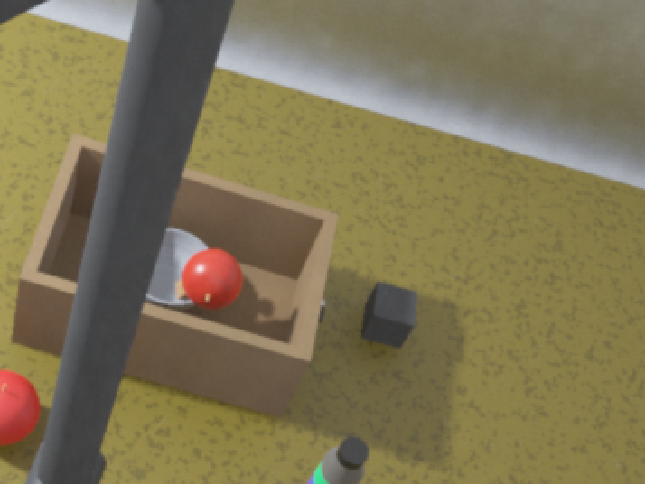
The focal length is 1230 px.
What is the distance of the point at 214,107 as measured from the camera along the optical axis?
1.577 m

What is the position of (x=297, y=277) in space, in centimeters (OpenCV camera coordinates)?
(-3.0, 4.2, 144.2)

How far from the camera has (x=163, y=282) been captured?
1.386 meters

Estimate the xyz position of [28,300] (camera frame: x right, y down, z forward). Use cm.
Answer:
(-29.6, 5.9, 123.1)

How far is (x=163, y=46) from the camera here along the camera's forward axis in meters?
0.616

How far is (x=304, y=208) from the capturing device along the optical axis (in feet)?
4.457

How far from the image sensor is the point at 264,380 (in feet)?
4.194

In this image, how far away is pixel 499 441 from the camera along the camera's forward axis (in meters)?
1.391

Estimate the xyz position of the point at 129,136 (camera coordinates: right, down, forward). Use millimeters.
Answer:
(-105, -57, 673)

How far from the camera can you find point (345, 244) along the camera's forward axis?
1503 mm

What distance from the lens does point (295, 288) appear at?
56.61 inches

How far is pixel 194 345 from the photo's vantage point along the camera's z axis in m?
1.249

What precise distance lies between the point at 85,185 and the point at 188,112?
29.06 inches
